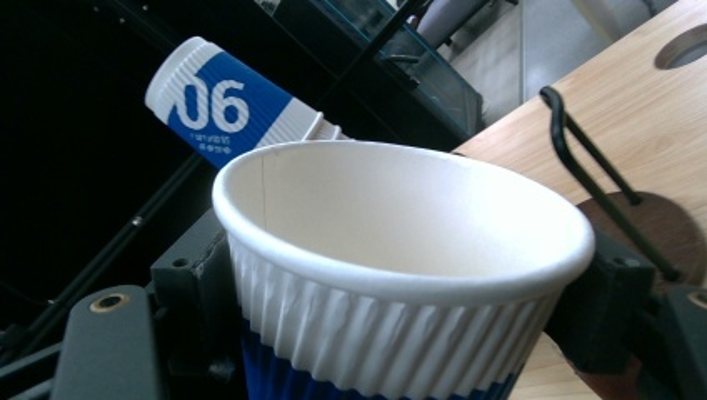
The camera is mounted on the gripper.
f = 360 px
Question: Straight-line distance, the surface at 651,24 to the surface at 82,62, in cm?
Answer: Best guess: 150.0 cm.

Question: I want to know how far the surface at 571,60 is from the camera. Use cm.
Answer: 169.4 cm.

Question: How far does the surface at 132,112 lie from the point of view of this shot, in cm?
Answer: 122.0 cm.

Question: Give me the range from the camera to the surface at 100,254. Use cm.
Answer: Its depth is about 103.1 cm.

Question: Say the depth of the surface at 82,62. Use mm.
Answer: It's about 1206 mm away.

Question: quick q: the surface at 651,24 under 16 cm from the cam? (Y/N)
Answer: N

